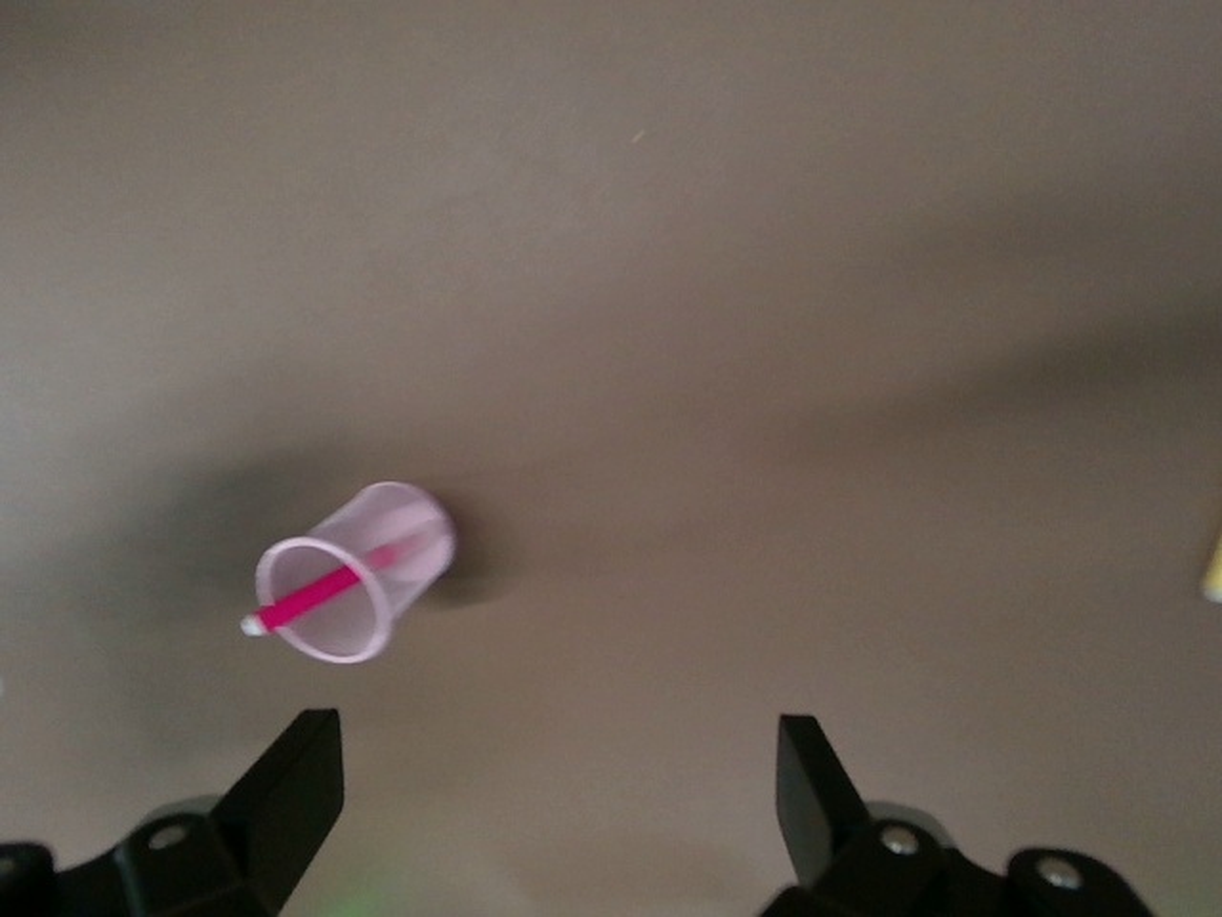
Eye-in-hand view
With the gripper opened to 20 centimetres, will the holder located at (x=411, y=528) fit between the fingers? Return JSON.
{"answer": true}
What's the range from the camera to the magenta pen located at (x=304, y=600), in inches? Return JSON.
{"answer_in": 18}
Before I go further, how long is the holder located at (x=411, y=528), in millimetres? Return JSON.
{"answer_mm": 130}
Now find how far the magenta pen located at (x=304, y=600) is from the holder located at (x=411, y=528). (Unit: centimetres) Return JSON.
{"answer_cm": 8}
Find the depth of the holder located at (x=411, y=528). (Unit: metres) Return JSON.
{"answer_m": 0.50}
